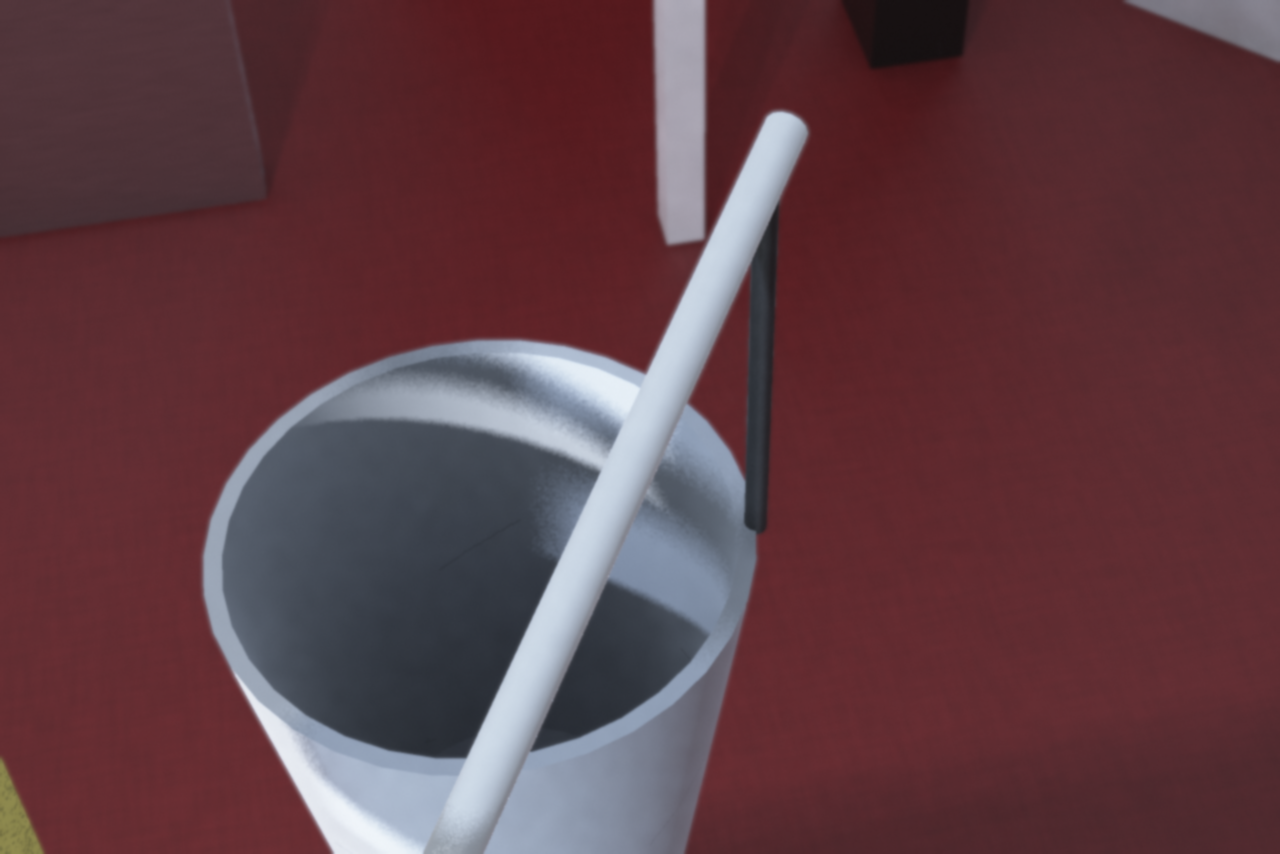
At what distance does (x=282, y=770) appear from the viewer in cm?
167.9

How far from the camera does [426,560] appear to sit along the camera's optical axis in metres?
0.39

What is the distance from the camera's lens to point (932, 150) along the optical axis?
2.16m

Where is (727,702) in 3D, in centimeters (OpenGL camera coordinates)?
(7.2, -22.6, -171.3)

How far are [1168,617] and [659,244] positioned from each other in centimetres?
63.0

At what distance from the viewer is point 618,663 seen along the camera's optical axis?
407 millimetres

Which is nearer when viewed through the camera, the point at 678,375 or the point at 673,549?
the point at 678,375

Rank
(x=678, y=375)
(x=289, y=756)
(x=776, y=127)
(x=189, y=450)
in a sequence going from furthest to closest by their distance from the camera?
(x=189, y=450)
(x=289, y=756)
(x=776, y=127)
(x=678, y=375)

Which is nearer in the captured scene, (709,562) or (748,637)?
(709,562)

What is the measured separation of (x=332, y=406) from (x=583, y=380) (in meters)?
0.04

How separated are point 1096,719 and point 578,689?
1344mm

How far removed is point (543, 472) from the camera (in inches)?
15.07

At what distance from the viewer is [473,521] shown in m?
0.39

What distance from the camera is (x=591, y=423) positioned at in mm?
371

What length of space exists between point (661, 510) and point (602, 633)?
4.3cm

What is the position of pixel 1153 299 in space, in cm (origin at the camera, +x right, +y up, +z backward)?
(49.4, 12.3, -200.9)

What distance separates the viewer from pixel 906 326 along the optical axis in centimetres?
199.2

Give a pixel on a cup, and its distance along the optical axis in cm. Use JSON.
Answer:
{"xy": [442, 581], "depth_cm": 39.9}
